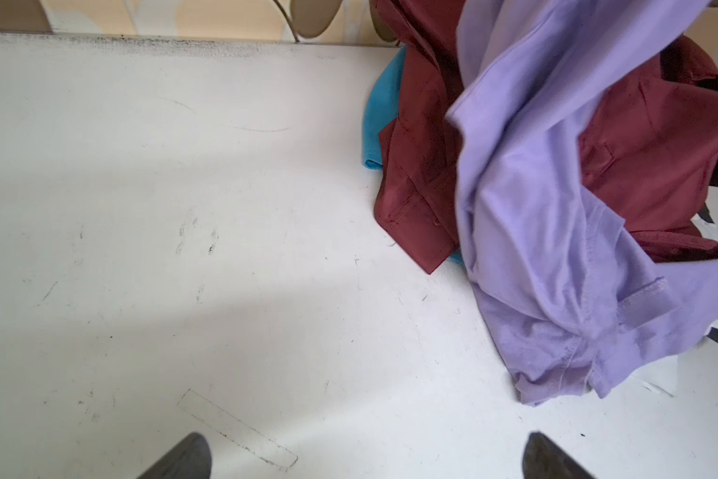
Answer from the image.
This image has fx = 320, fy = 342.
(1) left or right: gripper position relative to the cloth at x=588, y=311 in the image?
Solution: left
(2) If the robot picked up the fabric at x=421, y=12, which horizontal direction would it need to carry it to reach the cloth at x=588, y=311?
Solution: right
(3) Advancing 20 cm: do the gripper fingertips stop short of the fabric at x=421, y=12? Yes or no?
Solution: yes
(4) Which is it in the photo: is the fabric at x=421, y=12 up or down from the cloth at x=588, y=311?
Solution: up
